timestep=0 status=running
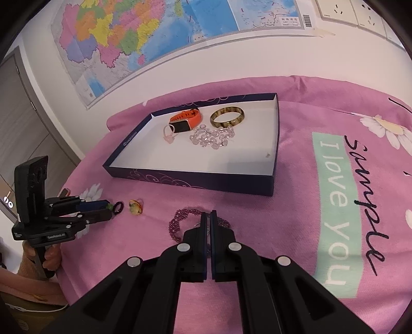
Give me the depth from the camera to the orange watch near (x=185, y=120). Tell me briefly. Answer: About 265 mm.
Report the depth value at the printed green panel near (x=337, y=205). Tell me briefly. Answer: Maybe 111 mm.
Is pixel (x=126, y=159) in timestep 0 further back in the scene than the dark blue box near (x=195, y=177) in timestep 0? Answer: Yep
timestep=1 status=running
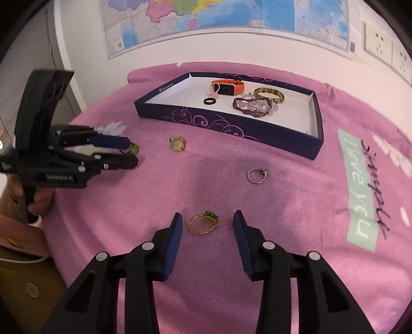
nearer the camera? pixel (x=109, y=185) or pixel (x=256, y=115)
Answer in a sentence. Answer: Pixel (x=109, y=185) is closer to the camera.
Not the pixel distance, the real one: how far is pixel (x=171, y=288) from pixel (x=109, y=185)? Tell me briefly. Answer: About 134 mm, straight-line.
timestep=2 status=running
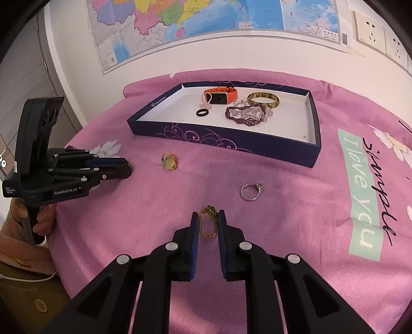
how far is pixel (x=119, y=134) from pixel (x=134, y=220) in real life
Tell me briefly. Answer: Roughly 217 mm in a straight line.
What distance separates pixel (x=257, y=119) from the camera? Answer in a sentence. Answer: I'd say 211 mm.
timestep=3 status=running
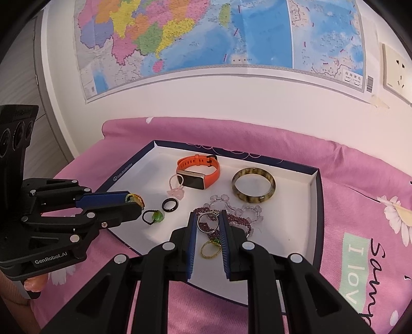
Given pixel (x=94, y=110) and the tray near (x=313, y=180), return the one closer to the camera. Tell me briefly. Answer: Looks like the tray near (x=313, y=180).
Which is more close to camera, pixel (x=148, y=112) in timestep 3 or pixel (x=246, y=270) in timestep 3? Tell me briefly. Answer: Pixel (x=246, y=270) in timestep 3, by the look of it.
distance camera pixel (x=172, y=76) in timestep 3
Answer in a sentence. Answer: Its depth is about 285 mm.
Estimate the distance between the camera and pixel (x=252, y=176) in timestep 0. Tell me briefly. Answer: 133 mm or so.
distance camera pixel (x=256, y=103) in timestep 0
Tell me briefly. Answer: About 249 mm from the camera.
